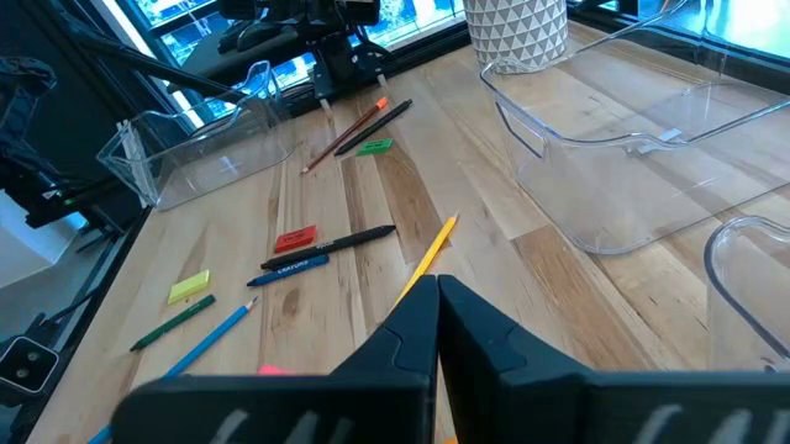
Suppose someone mistakenly exchanged the positions of the blue pen at (316, 260) and the yellow pencil at (442, 234). Would the yellow pencil at (442, 234) end up on the right or left of the blue pen at (316, 260) from this camera's view?
Answer:
Left
Put a dot at the midpoint of the blue pen at (316, 260) and the yellow pencil at (442, 234): is the yellow pencil at (442, 234) to the dot's right or left?
Answer:
Right
